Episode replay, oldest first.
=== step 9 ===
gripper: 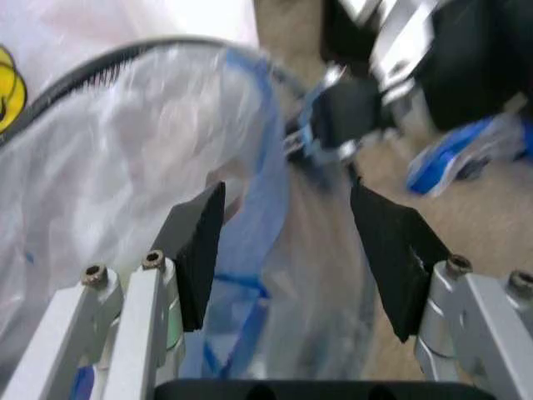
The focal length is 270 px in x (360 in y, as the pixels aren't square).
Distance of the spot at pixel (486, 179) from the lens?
about 52.7 centimeters

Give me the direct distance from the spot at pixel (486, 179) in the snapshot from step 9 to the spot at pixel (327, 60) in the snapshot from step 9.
about 42.0 centimeters

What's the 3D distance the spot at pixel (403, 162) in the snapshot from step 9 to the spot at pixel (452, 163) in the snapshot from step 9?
about 9.8 centimeters

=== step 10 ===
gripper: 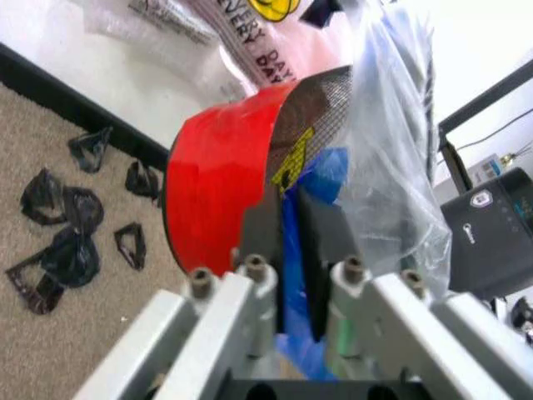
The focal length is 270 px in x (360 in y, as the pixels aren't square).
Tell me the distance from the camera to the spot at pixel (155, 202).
about 54.5 centimeters

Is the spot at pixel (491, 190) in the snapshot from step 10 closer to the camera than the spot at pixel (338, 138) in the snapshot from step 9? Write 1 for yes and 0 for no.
0

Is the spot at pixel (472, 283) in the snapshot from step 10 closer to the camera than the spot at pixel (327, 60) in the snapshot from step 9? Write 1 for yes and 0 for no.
1

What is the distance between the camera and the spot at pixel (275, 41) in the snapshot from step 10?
about 38.9 centimeters

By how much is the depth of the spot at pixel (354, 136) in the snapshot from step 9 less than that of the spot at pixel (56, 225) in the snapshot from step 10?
23.6 centimeters

